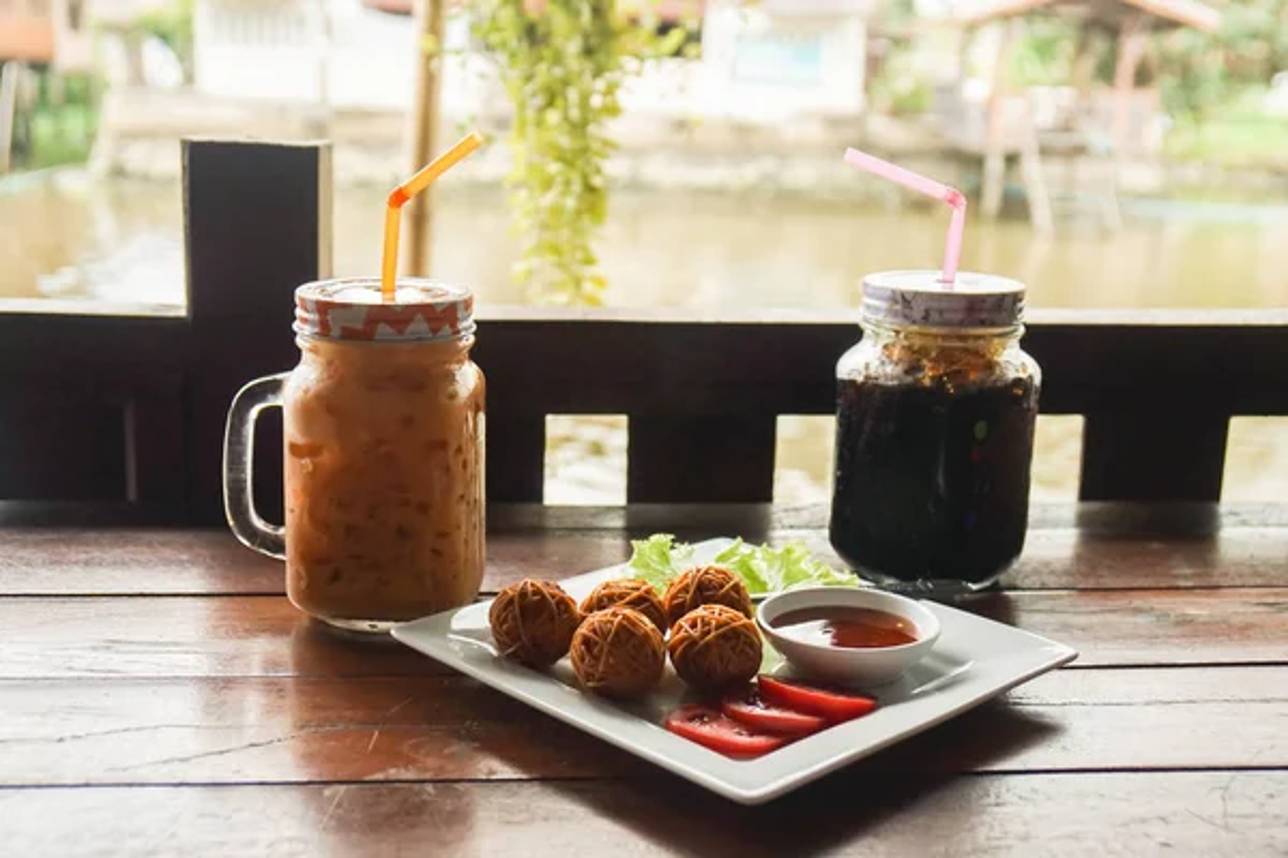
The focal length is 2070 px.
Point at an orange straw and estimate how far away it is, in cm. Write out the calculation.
Location: (411, 194)
Endpoints: (381, 297), (471, 131)
Span in the image = √((471 - 381)² + (297 - 131)²) = 189 px
Physical span ≈ 7.5 cm
Distance = focal length · physical span / span in the image = 2070 · 7.5 / 189 = 82.1 cm
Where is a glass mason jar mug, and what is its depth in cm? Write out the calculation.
Location: (374, 455)
Endpoints: (366, 627), (378, 284)
Span in the image = √((378 - 366)² + (627 - 284)²) = 343 px
Physical span ≈ 13.8 cm
Distance = focal length · physical span / span in the image = 2070 · 13.8 / 343 = 83.3 cm
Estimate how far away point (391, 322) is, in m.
0.81
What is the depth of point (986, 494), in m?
0.92
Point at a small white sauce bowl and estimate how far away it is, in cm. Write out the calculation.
Location: (849, 657)
Endpoints: (760, 627), (937, 640)
Span in the image = √((937 - 760)² + (640 - 627)²) = 177 px
Physical span ≈ 6.6 cm
Distance = focal length · physical span / span in the image = 2070 · 6.6 / 177 = 77.2 cm
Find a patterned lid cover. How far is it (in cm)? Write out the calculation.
Location: (383, 318)
Endpoints: (297, 309), (473, 312)
Span in the image = √((473 - 297)² + (312 - 309)²) = 176 px
Physical span ≈ 6.9 cm
Distance = focal length · physical span / span in the image = 2070 · 6.9 / 176 = 81.2 cm
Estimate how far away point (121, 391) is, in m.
1.05
